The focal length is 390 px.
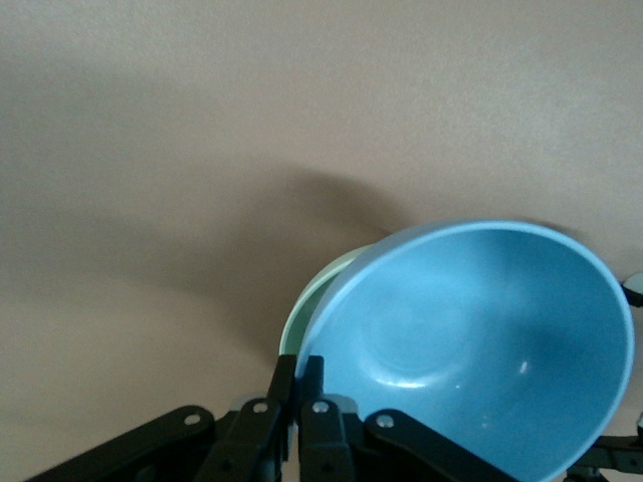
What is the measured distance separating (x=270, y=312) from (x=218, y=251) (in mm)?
55

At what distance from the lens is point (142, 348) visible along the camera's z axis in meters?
0.272

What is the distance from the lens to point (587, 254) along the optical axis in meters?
0.137

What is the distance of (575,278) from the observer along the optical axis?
0.152 metres

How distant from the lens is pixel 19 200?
234 mm

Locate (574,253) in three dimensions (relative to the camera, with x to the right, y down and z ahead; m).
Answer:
(0.092, 0.003, 0.143)

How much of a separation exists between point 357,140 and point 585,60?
0.139m

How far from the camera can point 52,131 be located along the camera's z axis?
221 millimetres

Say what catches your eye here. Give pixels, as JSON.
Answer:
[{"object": "green bowl", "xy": [319, 294]}]

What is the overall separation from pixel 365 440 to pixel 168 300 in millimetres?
191

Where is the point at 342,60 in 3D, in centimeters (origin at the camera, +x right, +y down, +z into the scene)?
(1.0, -10.3, 21.7)

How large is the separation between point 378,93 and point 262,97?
0.217 ft

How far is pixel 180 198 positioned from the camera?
0.238m

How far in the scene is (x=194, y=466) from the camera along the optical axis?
10.8 cm

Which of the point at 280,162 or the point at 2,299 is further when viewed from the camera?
the point at 2,299

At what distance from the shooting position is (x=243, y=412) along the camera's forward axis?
116 millimetres

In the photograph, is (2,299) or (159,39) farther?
(2,299)

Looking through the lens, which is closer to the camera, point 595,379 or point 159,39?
point 595,379
